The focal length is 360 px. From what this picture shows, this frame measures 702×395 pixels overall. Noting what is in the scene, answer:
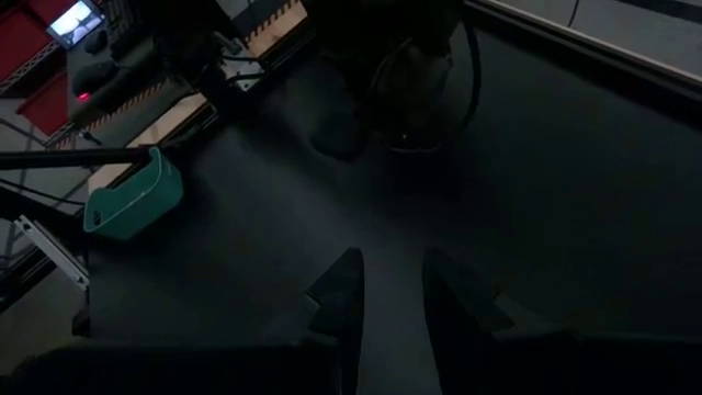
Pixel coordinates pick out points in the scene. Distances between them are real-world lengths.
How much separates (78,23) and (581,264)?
54.17 inches

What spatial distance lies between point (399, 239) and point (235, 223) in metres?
0.25

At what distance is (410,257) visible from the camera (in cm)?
37.1

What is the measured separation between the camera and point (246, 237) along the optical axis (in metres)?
0.48

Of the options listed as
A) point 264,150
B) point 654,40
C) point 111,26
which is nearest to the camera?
point 264,150

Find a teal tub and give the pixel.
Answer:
(134,198)

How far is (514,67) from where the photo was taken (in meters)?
0.43

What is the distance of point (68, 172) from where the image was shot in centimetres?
243.0

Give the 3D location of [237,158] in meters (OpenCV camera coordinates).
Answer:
(-0.188, -0.066, 0.573)

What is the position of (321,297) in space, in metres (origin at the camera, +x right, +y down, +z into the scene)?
(-0.007, 0.021, 0.075)

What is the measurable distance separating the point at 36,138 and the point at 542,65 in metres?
3.13

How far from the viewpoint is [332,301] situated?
73mm

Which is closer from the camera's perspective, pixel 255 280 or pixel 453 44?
pixel 255 280

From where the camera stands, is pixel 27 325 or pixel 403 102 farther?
pixel 27 325

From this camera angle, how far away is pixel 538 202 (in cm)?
34.4

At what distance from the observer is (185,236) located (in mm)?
533

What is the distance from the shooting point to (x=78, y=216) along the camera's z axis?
63.0 centimetres

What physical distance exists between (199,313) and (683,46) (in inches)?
67.03
